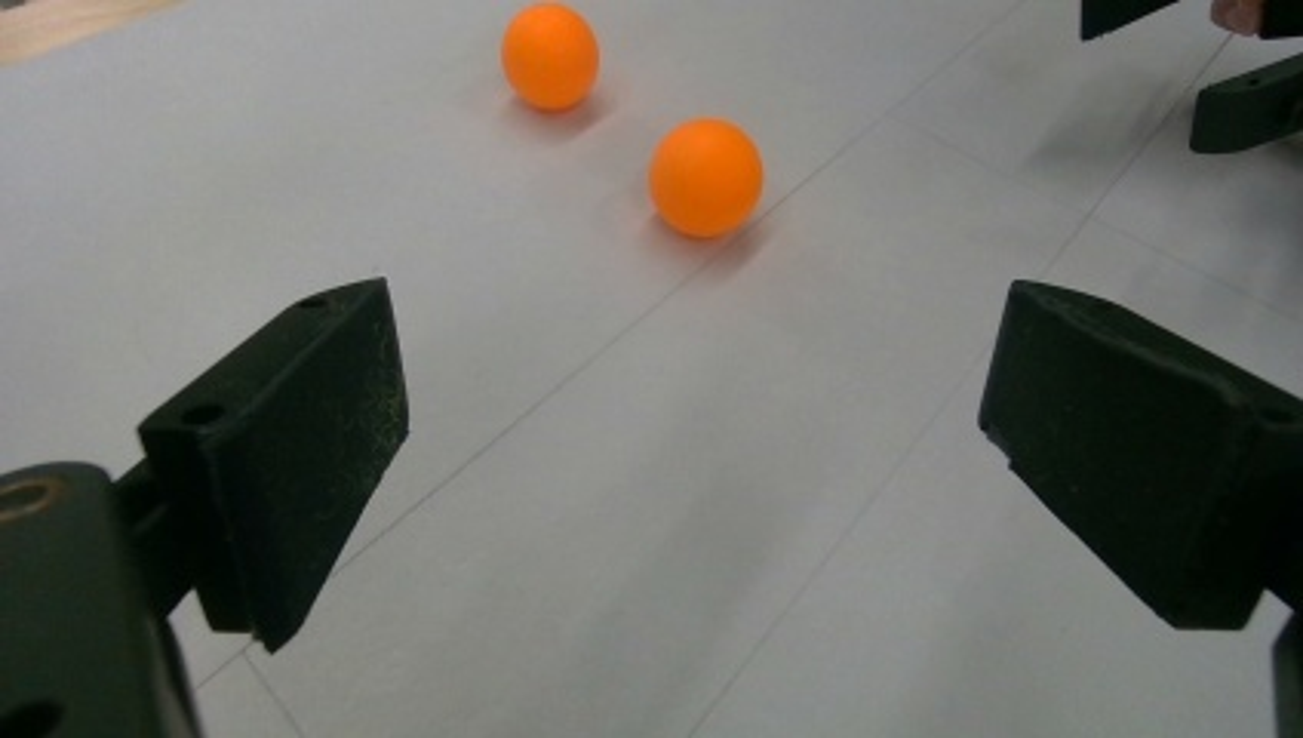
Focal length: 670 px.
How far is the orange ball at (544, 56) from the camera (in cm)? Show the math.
True size ≈ 3.8 cm
Opposite edges: (502, 56), (597, 56)
Size in the image = 597 - 502 = 95 px
Distance from the camera = focal length × true size / size in the image = 670 × 3.8 / 95 = 26.8 cm
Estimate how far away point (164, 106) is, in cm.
28.2
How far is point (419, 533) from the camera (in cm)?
17.9
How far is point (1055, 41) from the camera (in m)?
0.34
